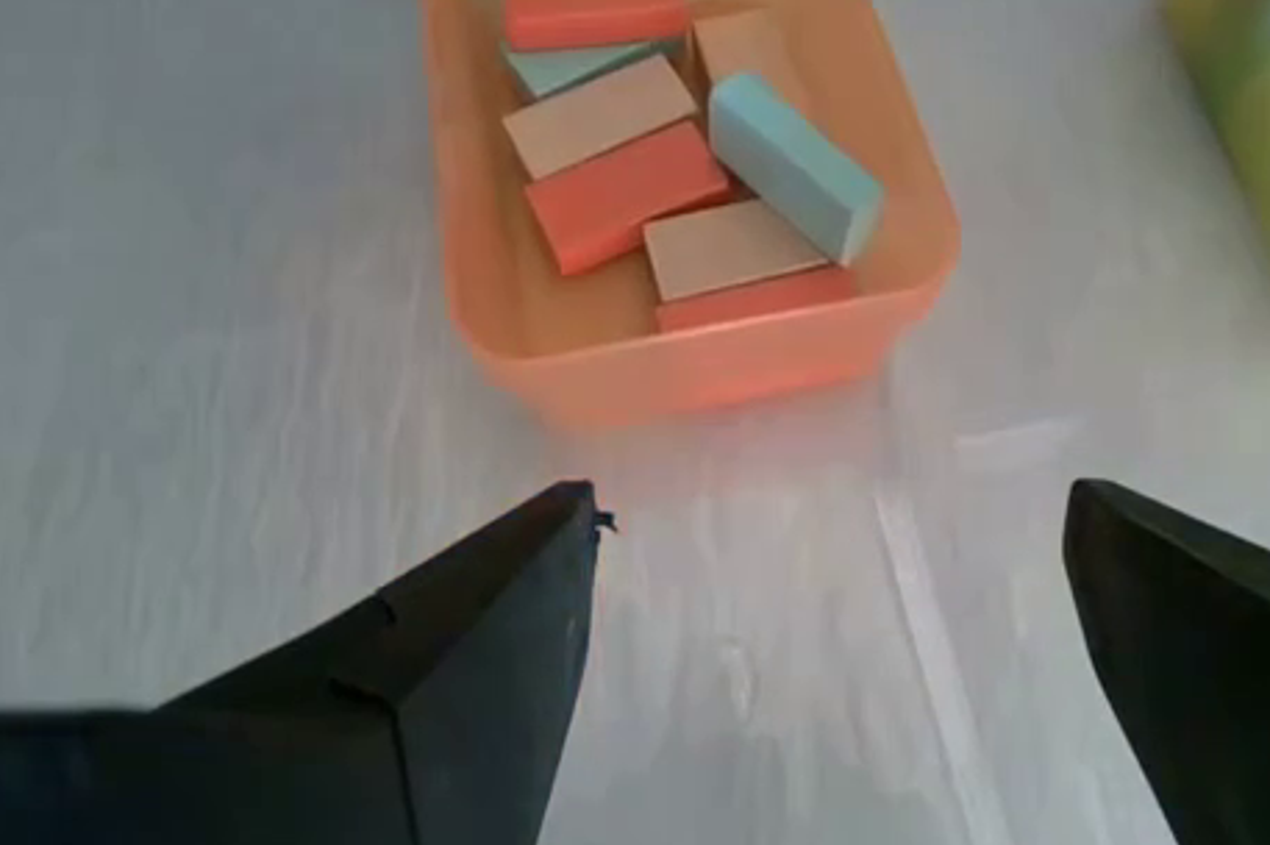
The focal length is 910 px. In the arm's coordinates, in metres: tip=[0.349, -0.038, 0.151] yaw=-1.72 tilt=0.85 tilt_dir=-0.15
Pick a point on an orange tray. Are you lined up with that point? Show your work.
Orange tray: pixel (685, 126)
Going straight down, the gripper lands at: (775, 710)
Error right in the image ≈ -0.028 m
Error up in the image ≈ 0.177 m
Image right, in the arm's axes = (cos(yaw), sin(yaw)) = (cos(-1.72), sin(-1.72)) = (-0.149, -0.989)
Image up, in the arm's axes = (-sin(yaw), cos(yaw)) = (0.989, -0.149)
Move = error right · image right + error up · image up = -0.028 · (-0.149, -0.989) + 0.177 · (0.989, -0.149) = (0.179, 0.001) m
Goal = tip + move = (0.349, -0.038) + (0.179, 0.001) = (0.528, -0.037) m
Length of the move = √(0.179² + 0.001²) = 0.179 m
Lined up (within 0.02 m)? 0.179 ≥ 0.02, so no
